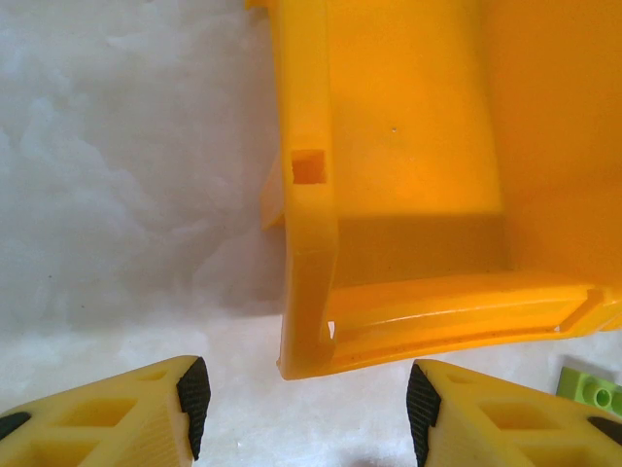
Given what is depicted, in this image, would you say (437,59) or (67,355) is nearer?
(67,355)

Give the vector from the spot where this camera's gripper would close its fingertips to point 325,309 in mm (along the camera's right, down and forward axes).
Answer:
(4, -16, 0)

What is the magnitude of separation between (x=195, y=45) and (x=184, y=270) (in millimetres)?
90

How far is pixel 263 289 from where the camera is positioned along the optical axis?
0.150 m

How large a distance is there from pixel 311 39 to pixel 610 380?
0.681 feet

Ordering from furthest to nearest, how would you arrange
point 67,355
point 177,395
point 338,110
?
point 338,110
point 67,355
point 177,395

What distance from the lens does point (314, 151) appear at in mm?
78

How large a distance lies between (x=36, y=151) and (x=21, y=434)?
114 mm

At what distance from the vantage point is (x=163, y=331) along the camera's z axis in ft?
0.463

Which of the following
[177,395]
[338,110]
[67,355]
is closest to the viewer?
[177,395]

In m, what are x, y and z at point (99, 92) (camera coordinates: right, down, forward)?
(-0.077, -0.054, 0.143)

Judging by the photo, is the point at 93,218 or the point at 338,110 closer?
the point at 93,218

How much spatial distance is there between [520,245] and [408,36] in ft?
0.347

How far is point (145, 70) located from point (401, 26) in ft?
0.367

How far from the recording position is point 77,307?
136 millimetres

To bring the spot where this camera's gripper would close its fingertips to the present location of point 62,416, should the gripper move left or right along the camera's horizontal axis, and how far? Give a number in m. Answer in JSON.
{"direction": "left", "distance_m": 0.041}

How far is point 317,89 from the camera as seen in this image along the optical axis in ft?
0.261

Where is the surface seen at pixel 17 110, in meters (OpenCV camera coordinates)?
(-0.104, -0.046, 0.137)

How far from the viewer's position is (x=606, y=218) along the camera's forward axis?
13.4 cm

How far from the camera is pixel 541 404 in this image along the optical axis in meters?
0.068

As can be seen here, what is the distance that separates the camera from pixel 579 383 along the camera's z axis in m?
0.166

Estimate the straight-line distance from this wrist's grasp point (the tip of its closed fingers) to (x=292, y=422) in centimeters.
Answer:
6.7

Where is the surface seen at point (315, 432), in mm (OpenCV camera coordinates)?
(4, 77, 150)

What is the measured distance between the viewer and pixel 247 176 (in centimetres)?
15.2

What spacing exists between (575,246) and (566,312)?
0.093 feet

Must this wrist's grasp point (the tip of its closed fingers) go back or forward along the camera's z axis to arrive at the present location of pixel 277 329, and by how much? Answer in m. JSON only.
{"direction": "forward", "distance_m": 0.056}
